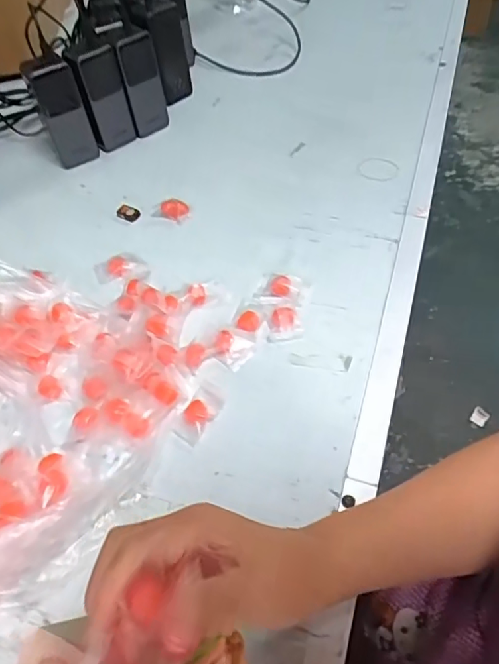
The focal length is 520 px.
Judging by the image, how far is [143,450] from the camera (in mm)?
430

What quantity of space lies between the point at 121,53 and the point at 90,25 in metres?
0.104

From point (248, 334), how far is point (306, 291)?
7.7 cm

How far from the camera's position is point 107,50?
65.4 cm

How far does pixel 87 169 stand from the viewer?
710 millimetres

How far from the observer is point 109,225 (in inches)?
25.08

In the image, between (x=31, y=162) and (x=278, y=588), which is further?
(x=31, y=162)

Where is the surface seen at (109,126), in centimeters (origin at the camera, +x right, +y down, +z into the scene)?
(-19.4, -28.6, 72.4)

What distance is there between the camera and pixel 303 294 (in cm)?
52.1

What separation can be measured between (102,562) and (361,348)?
30.5 centimetres

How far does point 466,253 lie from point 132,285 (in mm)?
1308

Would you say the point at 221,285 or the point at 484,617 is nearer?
the point at 484,617

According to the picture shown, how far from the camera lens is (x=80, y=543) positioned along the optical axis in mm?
378

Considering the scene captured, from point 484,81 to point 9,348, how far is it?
8.424ft

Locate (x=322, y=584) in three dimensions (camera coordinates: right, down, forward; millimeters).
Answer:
(39, 134, 277)

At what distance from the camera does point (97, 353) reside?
18.35 inches

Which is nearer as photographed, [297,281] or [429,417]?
[297,281]

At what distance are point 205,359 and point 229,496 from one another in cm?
13.2

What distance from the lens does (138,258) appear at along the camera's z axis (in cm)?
58.8

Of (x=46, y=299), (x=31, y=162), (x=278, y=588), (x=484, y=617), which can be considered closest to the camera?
(x=278, y=588)

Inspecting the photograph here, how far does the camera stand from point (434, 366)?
1.261m

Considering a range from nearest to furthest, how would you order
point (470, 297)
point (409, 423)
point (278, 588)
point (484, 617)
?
1. point (278, 588)
2. point (484, 617)
3. point (409, 423)
4. point (470, 297)

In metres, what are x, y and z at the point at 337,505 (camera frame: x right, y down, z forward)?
(0.065, 0.129, 0.388)
